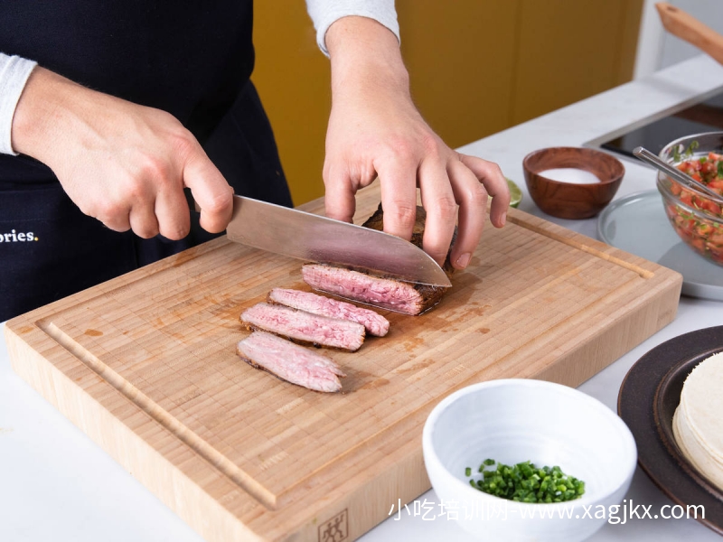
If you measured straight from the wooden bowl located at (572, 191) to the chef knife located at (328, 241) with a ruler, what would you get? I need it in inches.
9.5
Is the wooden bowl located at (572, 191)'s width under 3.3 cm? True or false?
false
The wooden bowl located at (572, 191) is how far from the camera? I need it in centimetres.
98.0
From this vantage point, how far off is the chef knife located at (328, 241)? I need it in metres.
0.865
